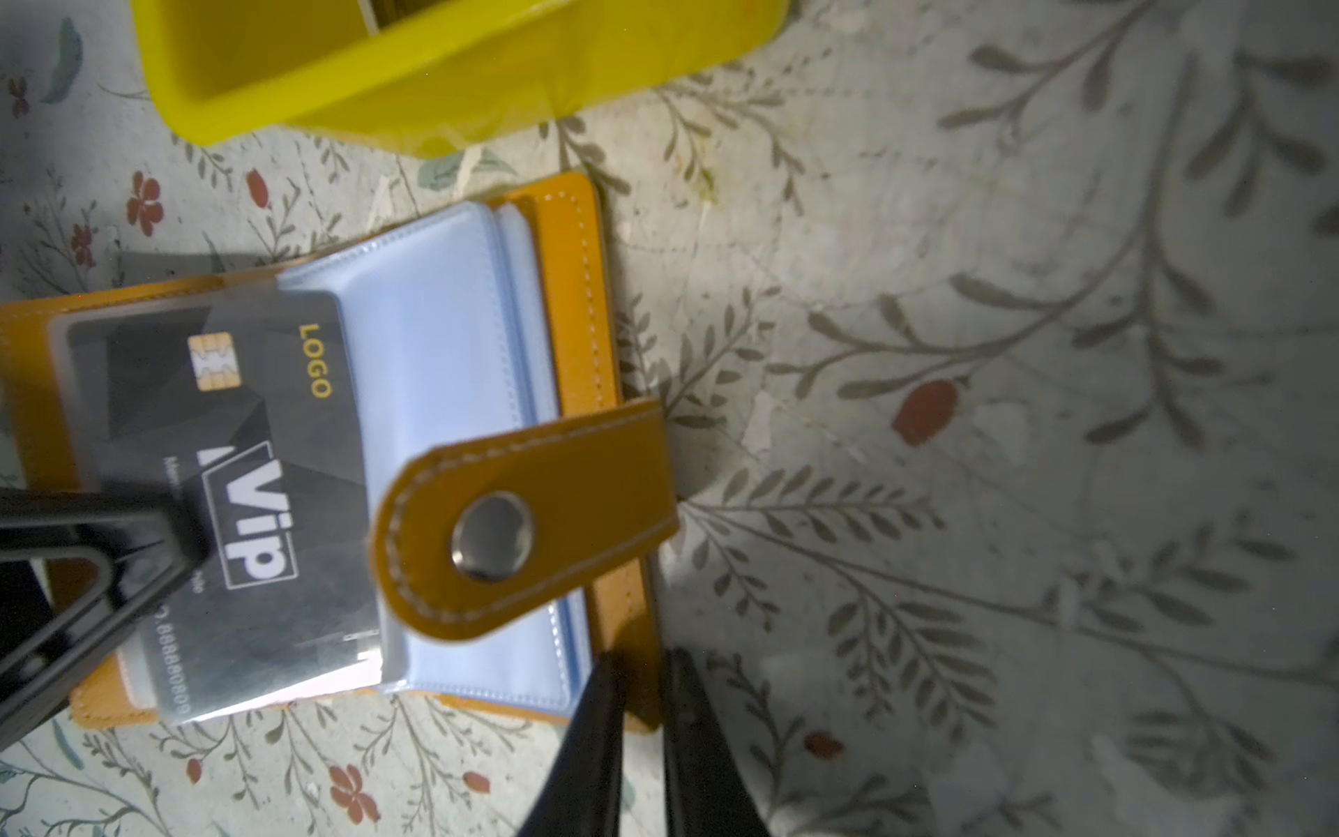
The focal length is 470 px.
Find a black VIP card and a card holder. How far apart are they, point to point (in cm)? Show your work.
Black VIP card: at (206, 388), depth ≈ 10.3 cm
Card holder: at (579, 312), depth ≈ 8.7 cm
Offset across the image ≈ 8.6 cm
Depth offset = 10.3 - 8.7 = 1.6 cm
Distance = sqrt(offset across the image^2 + depth offset^2) = sqrt(8.6^2 + 1.6^2) = 8.7 cm
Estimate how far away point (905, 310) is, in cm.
7.4
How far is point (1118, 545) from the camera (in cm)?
6.9
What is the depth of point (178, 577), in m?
0.101
